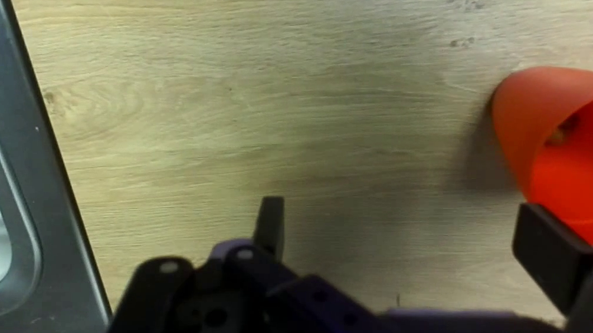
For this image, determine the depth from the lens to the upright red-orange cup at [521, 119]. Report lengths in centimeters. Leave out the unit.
23.6
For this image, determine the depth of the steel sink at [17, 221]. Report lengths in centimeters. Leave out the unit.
42.4
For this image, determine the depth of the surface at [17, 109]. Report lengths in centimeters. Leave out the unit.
37.7
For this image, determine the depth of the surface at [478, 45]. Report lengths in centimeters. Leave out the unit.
29.9
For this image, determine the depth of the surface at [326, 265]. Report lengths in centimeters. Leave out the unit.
38.5
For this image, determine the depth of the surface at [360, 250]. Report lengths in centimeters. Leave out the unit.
37.4
